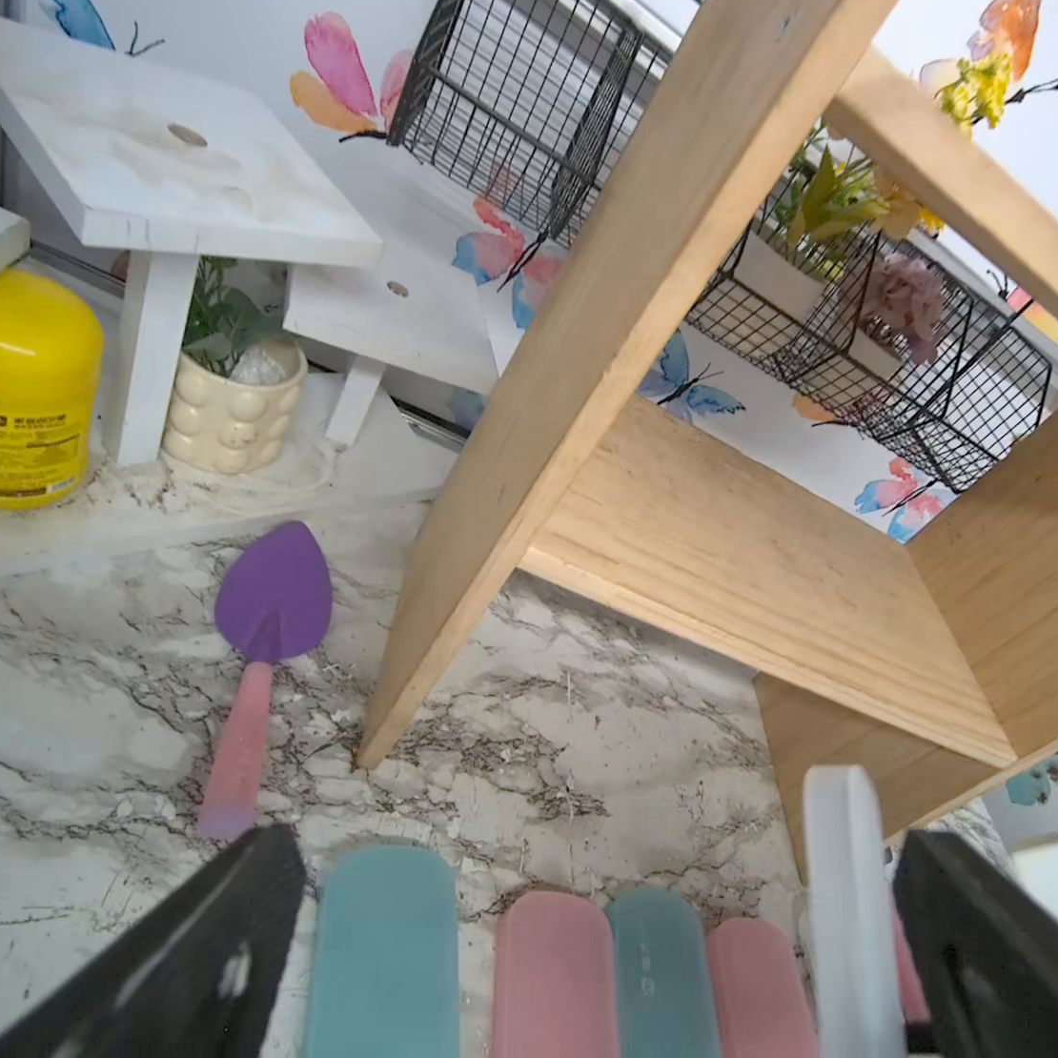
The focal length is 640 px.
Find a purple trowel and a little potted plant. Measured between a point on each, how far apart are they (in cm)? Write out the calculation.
Purple trowel: at (274, 602), depth: about 44.0 cm
Little potted plant: at (242, 369), depth: about 46.6 cm
Offset across the image: about 15.9 cm
Depth offset = 46.6 - 44.0 = 2.6 cm
Total distance = sqrt(offset across the image^2 + depth offset^2) = sqrt(15.9^2 + 2.6^2) = 16.1 cm
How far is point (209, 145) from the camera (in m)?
0.340
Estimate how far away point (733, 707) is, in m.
0.641
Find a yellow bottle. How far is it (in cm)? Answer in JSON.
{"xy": [13, 349], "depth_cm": 32.0}
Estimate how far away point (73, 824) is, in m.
0.315
